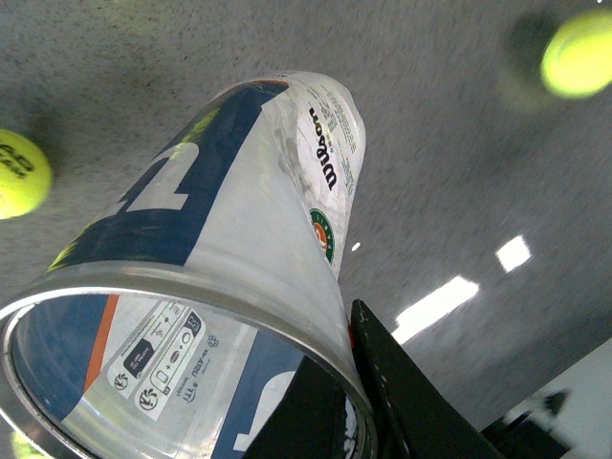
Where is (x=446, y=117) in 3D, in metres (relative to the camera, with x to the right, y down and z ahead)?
(0.135, -0.113, 0.365)

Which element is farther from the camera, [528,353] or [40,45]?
[528,353]

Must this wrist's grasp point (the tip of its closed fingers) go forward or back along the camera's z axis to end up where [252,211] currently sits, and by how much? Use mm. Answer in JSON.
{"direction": "back", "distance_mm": 21}

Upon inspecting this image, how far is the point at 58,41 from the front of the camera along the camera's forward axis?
0.308 meters

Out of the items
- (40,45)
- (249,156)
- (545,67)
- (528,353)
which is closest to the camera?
(249,156)

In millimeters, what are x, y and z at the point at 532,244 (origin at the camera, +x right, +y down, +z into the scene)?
(236, 10, 395)

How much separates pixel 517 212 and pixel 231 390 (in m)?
0.363

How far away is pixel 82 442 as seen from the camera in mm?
95

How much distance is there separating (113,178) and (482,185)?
34.5cm

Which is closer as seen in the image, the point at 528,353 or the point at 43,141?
the point at 43,141

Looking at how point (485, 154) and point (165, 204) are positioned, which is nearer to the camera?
point (165, 204)

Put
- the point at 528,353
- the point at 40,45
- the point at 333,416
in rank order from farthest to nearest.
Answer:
the point at 528,353 → the point at 40,45 → the point at 333,416

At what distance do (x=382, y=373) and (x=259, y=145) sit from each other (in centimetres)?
6.7

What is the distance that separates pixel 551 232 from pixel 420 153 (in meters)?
0.170

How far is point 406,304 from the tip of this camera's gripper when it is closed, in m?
0.294

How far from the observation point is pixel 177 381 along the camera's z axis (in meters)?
0.122

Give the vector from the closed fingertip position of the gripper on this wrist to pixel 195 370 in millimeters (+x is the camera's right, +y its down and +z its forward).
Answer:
(-46, 24, 25)

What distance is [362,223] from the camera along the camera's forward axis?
362 millimetres

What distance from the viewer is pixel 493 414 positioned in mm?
405

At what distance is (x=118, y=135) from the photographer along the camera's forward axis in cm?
32.1

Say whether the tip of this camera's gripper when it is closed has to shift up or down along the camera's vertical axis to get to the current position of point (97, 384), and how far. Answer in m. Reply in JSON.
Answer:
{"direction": "down", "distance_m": 0.020}

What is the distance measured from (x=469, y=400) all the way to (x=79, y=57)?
1.602ft

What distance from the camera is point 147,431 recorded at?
0.363 ft

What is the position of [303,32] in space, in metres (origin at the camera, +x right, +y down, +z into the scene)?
(-0.002, -0.180, 0.337)

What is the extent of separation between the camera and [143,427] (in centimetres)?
11.0

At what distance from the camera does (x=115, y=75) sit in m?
0.317

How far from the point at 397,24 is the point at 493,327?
315mm
